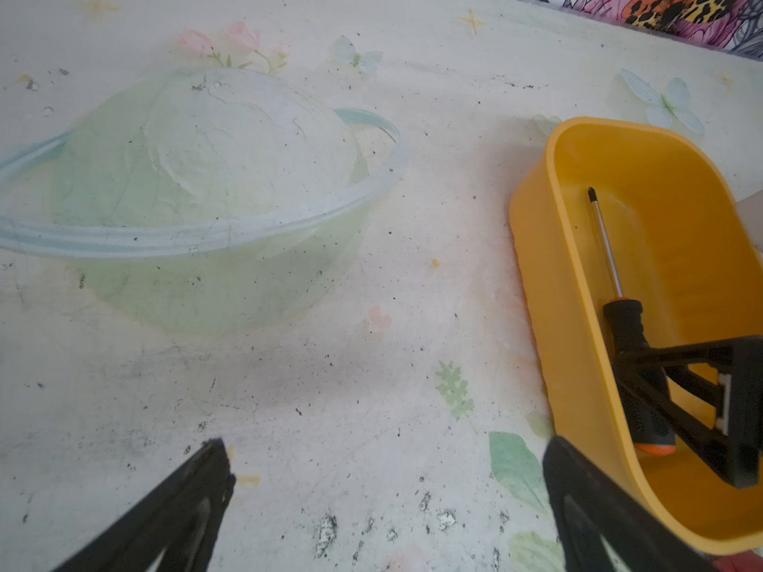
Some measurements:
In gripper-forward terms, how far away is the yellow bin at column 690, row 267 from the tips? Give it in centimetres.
18.1 centimetres in the pointing direction.
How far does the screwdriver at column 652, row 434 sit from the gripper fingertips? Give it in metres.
That's about 0.220 metres.
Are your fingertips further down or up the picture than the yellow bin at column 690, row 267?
The fingertips are further down in the picture.
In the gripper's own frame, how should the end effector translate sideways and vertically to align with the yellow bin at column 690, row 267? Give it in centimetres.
The alignment correction needed for the yellow bin at column 690, row 267 in the gripper frame is 25.7 centimetres to the right and 2.6 centimetres down.
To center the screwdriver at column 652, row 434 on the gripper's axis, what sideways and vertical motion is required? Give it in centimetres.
It's 17.8 centimetres to the right and 9.7 centimetres down.
